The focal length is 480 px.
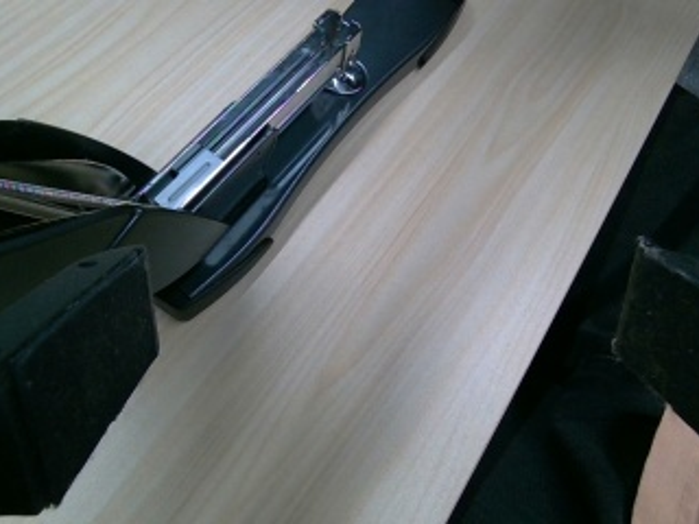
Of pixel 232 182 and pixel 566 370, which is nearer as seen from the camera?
pixel 232 182

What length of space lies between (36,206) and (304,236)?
0.406ft

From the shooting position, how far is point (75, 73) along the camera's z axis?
0.235 metres

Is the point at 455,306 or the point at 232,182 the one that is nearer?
the point at 232,182

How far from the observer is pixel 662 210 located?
299 mm

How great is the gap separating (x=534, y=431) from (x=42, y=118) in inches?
10.94

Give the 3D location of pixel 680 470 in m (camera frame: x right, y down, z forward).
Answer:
(0.144, 0.091, 0.203)

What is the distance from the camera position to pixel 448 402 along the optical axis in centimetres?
19.7

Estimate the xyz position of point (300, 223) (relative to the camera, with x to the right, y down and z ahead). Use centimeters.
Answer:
(-2.2, -1.8, 21.8)

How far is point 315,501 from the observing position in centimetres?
17.7

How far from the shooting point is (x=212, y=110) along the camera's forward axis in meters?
0.236

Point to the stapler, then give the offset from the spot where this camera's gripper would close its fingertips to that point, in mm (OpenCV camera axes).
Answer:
[252, 164], offset (-49, -40, 76)

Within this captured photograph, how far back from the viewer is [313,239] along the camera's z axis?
216mm

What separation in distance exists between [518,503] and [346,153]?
18.1cm

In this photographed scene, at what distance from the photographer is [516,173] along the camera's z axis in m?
0.242

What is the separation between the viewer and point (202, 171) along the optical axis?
0.576ft

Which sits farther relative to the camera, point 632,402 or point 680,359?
point 632,402
